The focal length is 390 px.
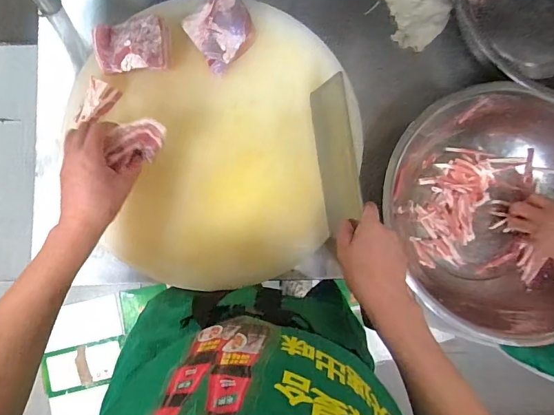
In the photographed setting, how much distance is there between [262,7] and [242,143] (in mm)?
216

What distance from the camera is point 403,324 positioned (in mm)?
450

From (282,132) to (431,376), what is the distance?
14.51 inches

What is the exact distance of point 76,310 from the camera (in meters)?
1.381

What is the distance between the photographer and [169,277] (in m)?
0.583

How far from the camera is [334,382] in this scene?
1.129 feet

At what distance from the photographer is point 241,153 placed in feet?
1.998

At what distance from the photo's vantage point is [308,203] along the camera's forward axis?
2.019ft

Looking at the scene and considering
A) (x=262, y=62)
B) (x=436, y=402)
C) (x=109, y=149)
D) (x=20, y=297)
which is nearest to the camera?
(x=20, y=297)

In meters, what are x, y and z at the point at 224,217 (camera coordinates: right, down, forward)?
(-0.084, 0.014, 0.608)

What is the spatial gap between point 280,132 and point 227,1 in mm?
209

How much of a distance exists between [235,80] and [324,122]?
15.2 cm

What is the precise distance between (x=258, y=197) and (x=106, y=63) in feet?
1.016

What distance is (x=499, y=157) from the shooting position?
0.733 metres

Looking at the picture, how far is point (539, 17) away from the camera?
2.669 ft

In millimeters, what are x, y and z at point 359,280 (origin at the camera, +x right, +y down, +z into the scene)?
(95, 85, 485)

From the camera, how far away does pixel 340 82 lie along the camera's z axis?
0.533m

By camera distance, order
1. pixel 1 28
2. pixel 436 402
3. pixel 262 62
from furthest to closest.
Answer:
1. pixel 1 28
2. pixel 262 62
3. pixel 436 402

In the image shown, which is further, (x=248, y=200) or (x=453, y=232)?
(x=453, y=232)

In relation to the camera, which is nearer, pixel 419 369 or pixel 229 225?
pixel 419 369

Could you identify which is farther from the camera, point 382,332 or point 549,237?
point 549,237

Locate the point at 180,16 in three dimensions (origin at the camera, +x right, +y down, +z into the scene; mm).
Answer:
(-150, -298, 585)

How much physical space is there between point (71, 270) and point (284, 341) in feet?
0.815
